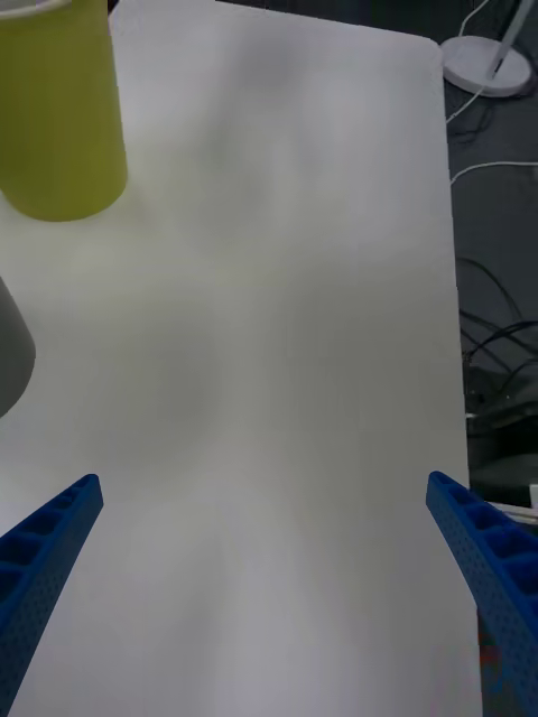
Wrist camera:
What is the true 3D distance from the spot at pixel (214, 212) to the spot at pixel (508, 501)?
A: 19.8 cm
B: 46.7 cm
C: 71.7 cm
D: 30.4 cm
C

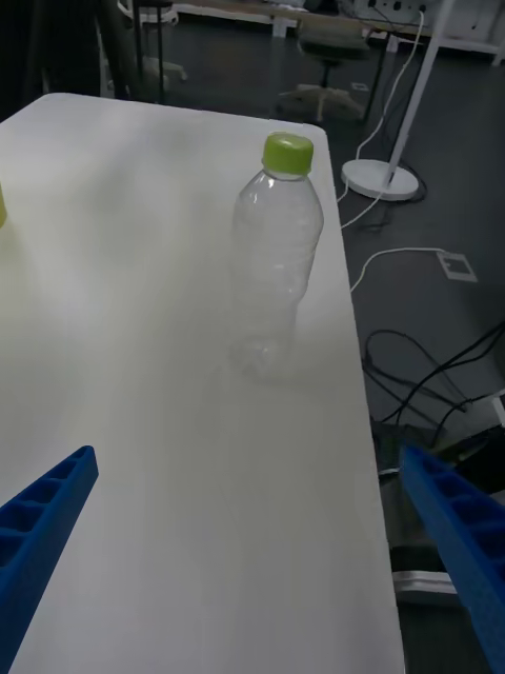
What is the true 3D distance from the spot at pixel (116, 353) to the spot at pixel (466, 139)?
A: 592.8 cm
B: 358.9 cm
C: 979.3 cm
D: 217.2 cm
B

